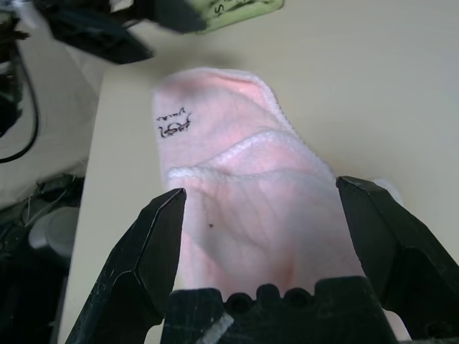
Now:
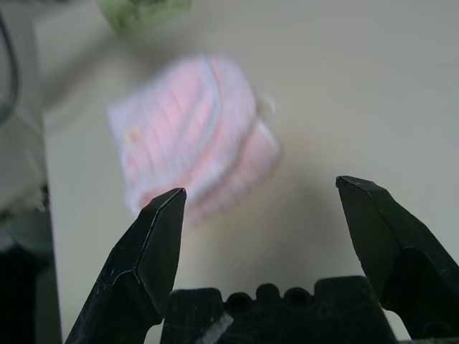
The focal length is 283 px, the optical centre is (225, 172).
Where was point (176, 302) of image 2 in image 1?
on the gripper
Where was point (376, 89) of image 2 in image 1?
out of view
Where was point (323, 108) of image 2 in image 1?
[457, 223]
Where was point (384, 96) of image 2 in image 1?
out of view
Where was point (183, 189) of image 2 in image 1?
on the gripper
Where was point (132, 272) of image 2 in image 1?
on the gripper
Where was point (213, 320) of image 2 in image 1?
on the gripper
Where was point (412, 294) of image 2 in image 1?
on the gripper
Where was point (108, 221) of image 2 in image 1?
hidden
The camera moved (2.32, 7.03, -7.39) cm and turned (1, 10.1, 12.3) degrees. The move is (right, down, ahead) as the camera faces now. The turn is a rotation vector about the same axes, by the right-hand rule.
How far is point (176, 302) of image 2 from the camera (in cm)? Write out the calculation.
In image 1: it moves with the camera, so can't triangulate
Depth ≈ 6.3 cm
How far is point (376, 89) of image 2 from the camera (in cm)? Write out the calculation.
In image 1: out of view, so can't triangulate
Depth ≈ 28.3 cm
